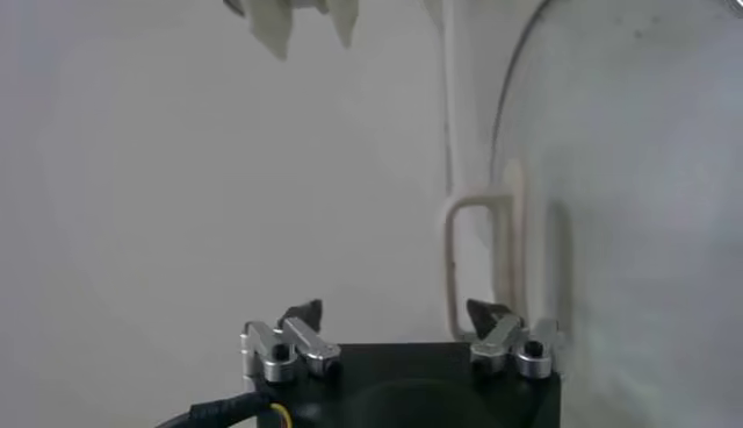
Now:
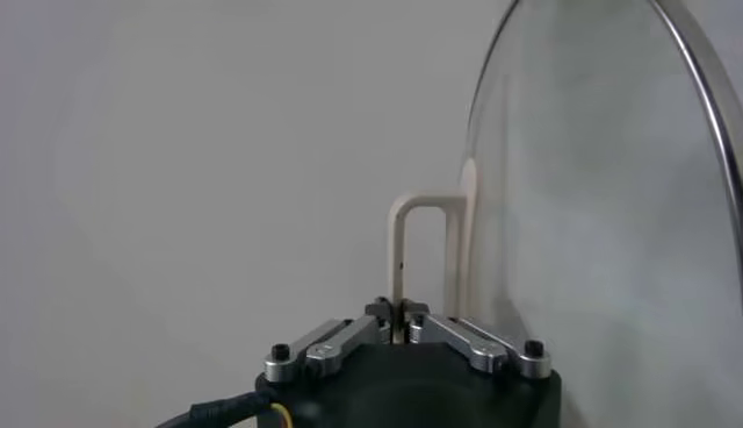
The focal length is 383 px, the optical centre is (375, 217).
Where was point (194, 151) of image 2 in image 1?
[155, 206]
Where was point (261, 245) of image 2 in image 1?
[221, 298]
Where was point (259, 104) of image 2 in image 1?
[219, 159]
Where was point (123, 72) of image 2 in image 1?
[88, 132]
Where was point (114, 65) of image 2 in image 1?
[80, 126]
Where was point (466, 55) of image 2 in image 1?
[413, 111]
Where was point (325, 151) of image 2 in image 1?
[283, 203]
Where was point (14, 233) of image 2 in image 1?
out of view
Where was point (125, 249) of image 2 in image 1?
[82, 305]
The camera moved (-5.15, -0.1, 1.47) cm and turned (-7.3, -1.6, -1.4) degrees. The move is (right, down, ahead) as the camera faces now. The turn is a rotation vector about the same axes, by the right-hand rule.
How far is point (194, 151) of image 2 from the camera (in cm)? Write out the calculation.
Match in image 1: (155, 206)
Lens distortion: small
With the camera's turn undone = (155, 206) rotated by (7.3, 1.6, 1.4) degrees = (167, 152)
Parallax in x = 167 − 194 = -27 px
Pixels from centre = 167 − 375 = -208 px
Depth = (focal length × move right − pixels from centre × move ahead) ÷ parallax = (383 × (-5.15) − (-208) × 1.47) ÷ (-27) = (-1972.45 − (-305.76)) ÷ (-27) = -1666.69 ÷ (-27) = 61.7 cm
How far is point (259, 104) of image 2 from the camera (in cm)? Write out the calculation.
Match in image 1: (219, 159)
Lens distortion: small
With the camera's turn undone = (219, 159) rotated by (7.3, 1.6, 1.4) degrees = (229, 105)
Parallax in x = 229 − 259 = -30 px
Pixels from centre = 229 − 375 = -146 px
Depth = (focal length × move right − pixels from centre × move ahead) ÷ parallax = (383 × (-5.15) − (-146) × 1.47) ÷ (-30) = (-1972.45 − (-214.62)) ÷ (-30) = -1757.83 ÷ (-30) = 58.6 cm
